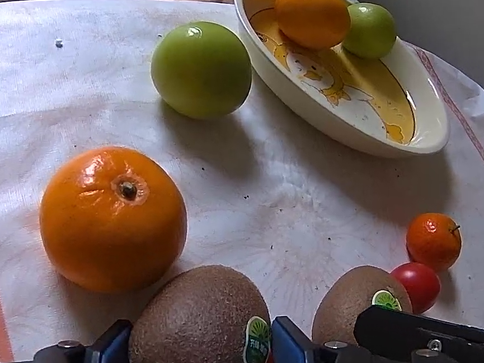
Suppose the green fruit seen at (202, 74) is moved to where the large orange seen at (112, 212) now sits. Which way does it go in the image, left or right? left
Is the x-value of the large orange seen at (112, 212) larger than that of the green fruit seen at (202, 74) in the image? no
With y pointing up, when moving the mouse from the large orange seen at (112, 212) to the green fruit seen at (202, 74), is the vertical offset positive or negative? positive
